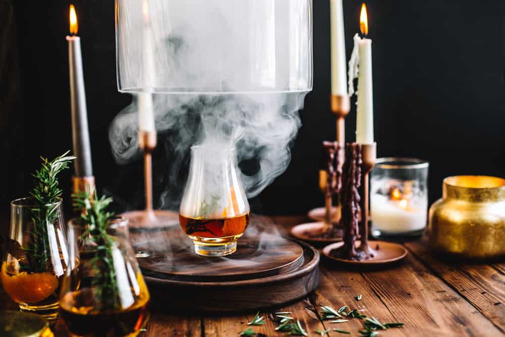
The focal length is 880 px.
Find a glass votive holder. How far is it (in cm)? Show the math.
Position in the image: (398, 197)
Edges: (396, 236), (401, 158)
Apparent size = √((401 − 396)² + (236 − 158)²) = 78 px
Real size ≈ 10.2 cm
Depth = focal length × real size / apparent size = 880 × 10.2 / 78 = 115.1 cm
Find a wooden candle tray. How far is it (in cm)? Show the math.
Position in the image: (230, 274)
Edges: (142, 271), (317, 271)
Apparent size = 317 − 142 = 175 px
Real size ≈ 17.9 cm
Depth = focal length × real size / apparent size = 880 × 17.9 / 175 = 90.0 cm
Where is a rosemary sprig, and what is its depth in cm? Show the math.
Position in the image: (103, 246)
Edges: (87, 191), (112, 310)
Apparent size = √((112 − 87)² + (310 − 191)²) = 122 px
Real size ≈ 10.6 cm
Depth = focal length × real size / apparent size = 880 × 10.6 / 122 = 76.5 cm
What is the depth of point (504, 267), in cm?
100.9
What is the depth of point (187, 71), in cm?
83.9
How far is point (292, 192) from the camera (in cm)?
134.3
